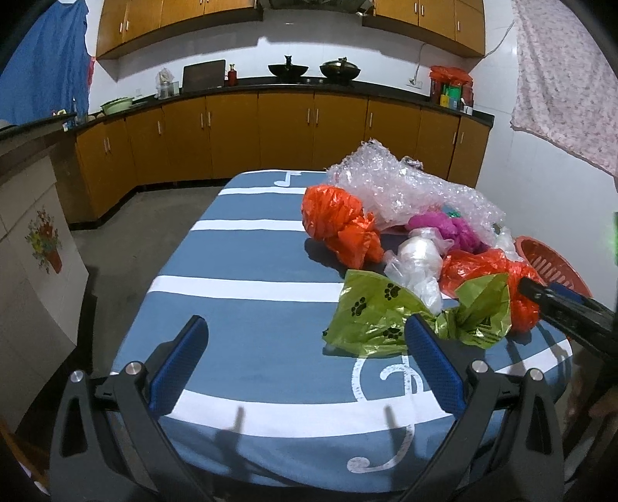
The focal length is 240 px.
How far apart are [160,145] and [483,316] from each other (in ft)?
6.64

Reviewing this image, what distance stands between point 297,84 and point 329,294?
5.106ft

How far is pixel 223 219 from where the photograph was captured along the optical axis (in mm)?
353

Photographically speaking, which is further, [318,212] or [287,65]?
[287,65]

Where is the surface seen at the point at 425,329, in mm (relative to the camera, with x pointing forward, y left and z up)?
(90, -51, -33)

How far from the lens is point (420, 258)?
8.97 inches

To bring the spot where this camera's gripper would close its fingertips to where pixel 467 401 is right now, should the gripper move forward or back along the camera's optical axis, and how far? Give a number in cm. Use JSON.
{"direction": "back", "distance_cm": 7.9}

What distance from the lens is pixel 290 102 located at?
53.69 inches

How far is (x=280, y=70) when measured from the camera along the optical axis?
1363 millimetres

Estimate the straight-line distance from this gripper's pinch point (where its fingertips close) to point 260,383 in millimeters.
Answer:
79

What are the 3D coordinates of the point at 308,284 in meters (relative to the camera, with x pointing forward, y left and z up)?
(0.249, -0.001, -0.033)

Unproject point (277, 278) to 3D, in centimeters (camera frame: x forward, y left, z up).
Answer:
(25.4, 3.3, -2.8)

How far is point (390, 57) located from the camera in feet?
4.97

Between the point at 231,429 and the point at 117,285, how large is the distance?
3.781ft

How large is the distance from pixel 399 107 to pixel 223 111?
48.59 inches

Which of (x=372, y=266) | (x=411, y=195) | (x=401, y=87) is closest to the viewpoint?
(x=411, y=195)

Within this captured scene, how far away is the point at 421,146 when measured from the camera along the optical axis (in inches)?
60.76

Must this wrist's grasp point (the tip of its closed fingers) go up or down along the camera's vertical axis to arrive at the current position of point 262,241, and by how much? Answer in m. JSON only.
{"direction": "up", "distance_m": 0.049}

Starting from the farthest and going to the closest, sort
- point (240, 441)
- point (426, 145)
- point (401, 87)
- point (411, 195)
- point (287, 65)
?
point (401, 87), point (426, 145), point (287, 65), point (411, 195), point (240, 441)

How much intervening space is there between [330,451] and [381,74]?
7.870 feet

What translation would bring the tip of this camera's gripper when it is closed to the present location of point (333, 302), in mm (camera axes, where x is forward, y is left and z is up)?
(100, -25, -15)

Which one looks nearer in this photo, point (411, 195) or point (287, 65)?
point (411, 195)

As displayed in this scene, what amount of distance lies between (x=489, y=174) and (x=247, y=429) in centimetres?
226.5

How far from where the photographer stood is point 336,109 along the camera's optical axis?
1395 mm

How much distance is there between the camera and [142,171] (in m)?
1.55

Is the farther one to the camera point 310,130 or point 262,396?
point 310,130

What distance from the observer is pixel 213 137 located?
4.817 ft
